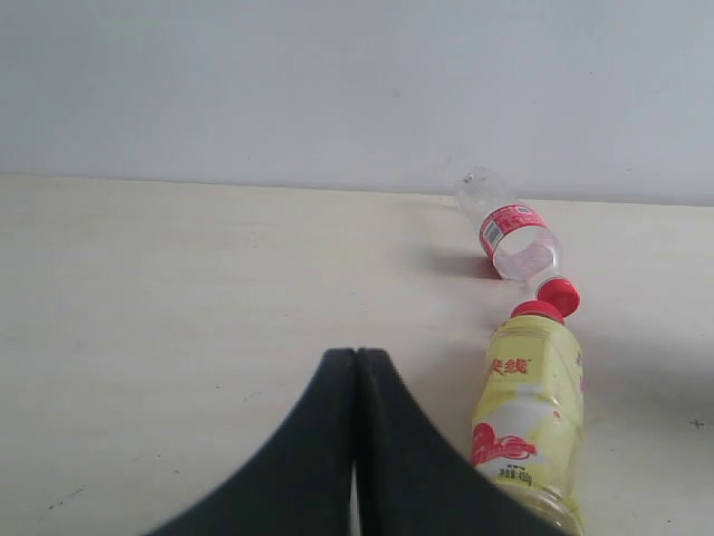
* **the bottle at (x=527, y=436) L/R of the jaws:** right
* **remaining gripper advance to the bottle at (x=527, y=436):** 5.5 inches
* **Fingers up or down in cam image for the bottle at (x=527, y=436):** down
